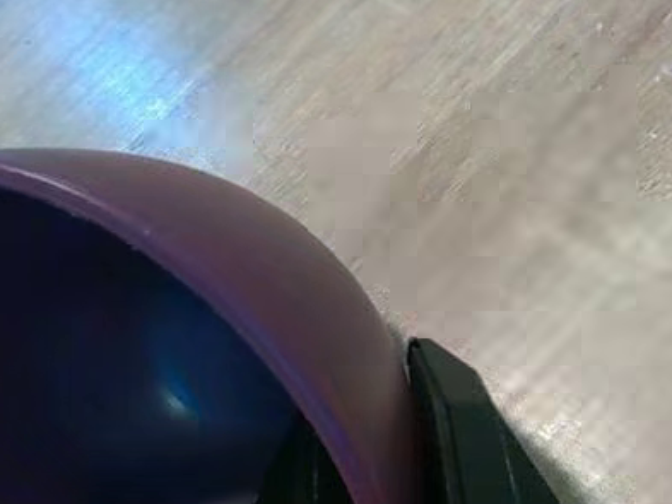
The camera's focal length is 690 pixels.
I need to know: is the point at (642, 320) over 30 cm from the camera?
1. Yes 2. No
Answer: 2.
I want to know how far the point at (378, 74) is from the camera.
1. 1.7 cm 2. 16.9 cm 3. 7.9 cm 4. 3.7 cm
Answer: 2.
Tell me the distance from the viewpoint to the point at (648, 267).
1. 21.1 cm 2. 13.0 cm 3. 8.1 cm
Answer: 2.
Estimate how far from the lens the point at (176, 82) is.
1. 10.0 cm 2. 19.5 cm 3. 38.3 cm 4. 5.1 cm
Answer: 2.
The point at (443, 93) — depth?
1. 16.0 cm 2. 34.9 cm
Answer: 1.
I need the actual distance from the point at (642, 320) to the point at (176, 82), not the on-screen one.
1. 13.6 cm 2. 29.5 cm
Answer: 1.
